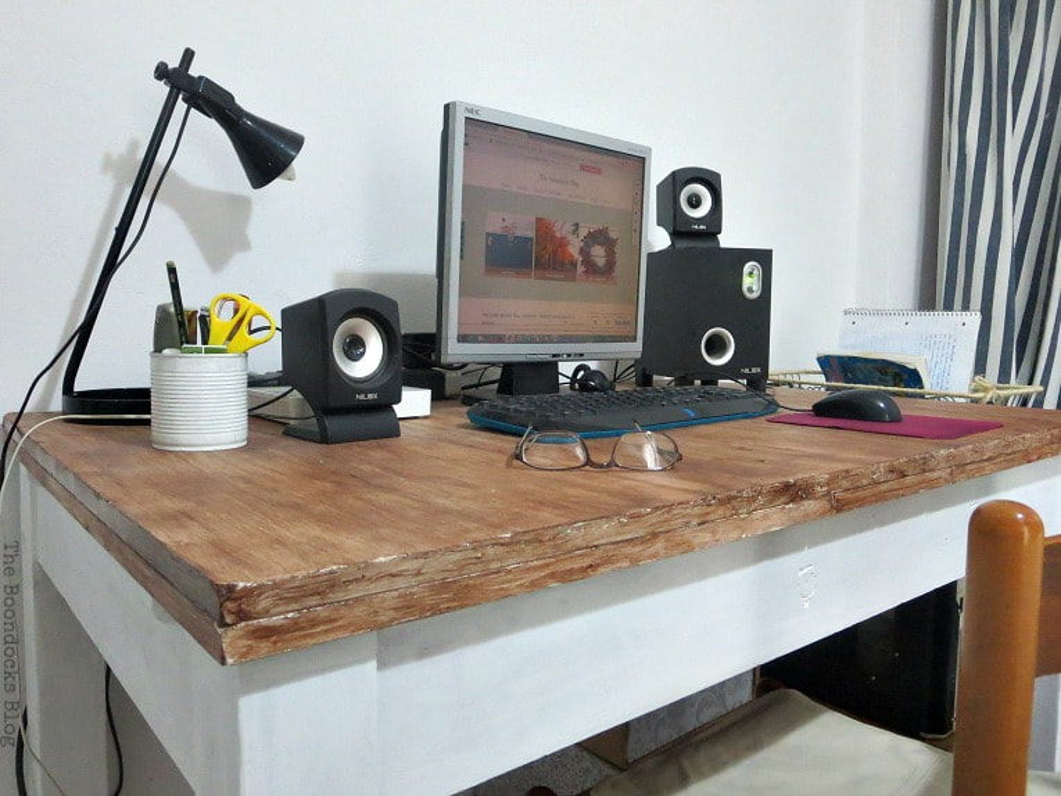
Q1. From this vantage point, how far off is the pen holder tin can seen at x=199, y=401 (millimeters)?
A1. 1047 millimeters.

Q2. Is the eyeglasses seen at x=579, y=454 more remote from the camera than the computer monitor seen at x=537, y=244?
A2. No.

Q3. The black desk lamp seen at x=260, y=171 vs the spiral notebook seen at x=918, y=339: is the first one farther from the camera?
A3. No.

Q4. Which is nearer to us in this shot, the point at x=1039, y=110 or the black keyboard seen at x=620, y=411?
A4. The black keyboard seen at x=620, y=411.

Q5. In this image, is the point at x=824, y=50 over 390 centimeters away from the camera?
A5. No.

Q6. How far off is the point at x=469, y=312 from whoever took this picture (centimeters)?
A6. 136.6 centimeters.

